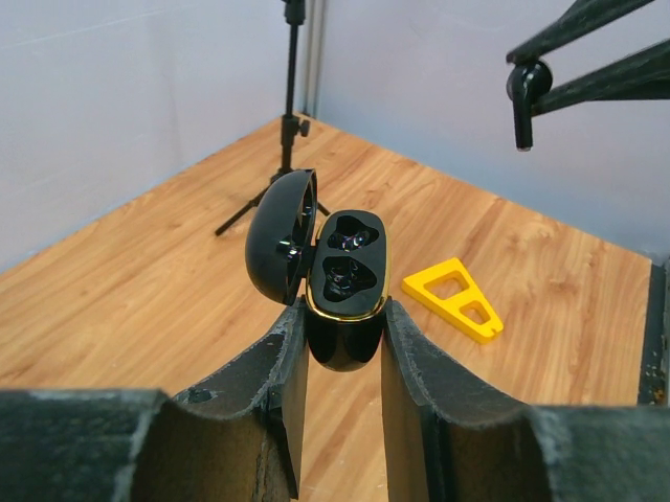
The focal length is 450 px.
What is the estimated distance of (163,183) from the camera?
0.707 m

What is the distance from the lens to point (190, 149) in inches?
28.66

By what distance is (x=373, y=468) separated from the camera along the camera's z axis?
1.388 ft

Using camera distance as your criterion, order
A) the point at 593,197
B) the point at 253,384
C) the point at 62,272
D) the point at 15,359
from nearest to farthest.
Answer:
the point at 253,384 < the point at 15,359 < the point at 62,272 < the point at 593,197

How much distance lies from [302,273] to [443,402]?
0.059m

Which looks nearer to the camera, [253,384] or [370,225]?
[253,384]

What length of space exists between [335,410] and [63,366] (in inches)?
11.07

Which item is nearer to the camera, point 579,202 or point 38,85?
point 38,85

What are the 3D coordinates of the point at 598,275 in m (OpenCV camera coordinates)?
(0.394, 0.037, 0.659)

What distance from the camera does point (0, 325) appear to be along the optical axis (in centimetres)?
49.5

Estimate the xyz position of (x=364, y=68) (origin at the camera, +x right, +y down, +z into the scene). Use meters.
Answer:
(0.057, -0.344, 0.852)

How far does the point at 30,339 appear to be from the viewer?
0.486m

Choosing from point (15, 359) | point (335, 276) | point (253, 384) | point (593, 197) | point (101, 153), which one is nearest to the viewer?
point (253, 384)

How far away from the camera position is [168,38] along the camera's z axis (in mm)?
606

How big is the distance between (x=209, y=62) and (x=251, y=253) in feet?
2.161

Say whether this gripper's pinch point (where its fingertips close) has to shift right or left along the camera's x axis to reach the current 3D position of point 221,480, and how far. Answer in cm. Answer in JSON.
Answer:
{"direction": "left", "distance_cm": 1.7}

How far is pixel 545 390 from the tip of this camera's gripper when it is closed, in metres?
0.449

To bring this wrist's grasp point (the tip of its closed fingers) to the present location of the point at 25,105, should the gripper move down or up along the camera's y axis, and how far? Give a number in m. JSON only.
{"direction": "up", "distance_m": 0.175}

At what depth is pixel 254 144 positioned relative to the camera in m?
0.815

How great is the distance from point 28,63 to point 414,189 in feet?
1.787

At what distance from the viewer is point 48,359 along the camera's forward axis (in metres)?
0.472

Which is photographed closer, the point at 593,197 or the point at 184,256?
the point at 184,256

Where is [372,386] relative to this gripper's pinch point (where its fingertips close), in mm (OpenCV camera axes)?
(36, 128, 338)

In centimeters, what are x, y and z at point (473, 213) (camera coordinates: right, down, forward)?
(22.9, -6.1, 73.8)

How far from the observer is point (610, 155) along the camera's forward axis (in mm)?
702

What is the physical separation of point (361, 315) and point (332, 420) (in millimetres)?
372

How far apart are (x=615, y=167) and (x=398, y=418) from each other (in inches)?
30.57
